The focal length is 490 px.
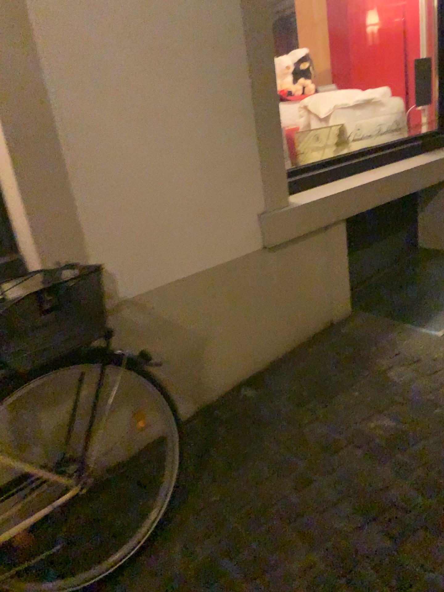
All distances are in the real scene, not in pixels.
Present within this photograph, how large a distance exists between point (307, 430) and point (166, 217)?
991mm

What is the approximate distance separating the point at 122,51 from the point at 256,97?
2.06ft

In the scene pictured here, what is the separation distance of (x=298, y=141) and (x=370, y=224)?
687 mm

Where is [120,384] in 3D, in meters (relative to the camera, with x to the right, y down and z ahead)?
(-0.38, 0.36, 1.85)

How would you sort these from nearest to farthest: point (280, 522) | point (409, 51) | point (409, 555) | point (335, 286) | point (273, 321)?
1. point (409, 555)
2. point (280, 522)
3. point (273, 321)
4. point (335, 286)
5. point (409, 51)

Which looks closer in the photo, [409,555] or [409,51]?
[409,555]

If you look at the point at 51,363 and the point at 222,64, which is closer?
the point at 51,363

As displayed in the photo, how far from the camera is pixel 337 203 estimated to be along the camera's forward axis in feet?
8.09

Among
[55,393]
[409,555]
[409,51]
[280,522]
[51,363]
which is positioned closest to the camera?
[51,363]

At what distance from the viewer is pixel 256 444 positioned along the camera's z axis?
6.26 ft

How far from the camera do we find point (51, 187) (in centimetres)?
156

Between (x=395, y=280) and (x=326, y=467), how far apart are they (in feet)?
5.24

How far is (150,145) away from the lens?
1767 millimetres

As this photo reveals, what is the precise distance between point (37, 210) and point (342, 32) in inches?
131

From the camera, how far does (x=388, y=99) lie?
3432 mm

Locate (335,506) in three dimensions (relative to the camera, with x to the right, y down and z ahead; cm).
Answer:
(37, 70, 158)

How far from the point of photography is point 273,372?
2334mm

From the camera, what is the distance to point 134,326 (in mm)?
1859

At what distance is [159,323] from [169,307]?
0.07 m

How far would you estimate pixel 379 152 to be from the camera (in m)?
3.05

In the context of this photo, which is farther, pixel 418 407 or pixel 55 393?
pixel 418 407

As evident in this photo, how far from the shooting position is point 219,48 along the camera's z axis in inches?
74.6

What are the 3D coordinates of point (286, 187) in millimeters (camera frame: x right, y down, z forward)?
(343, -533, 2564)
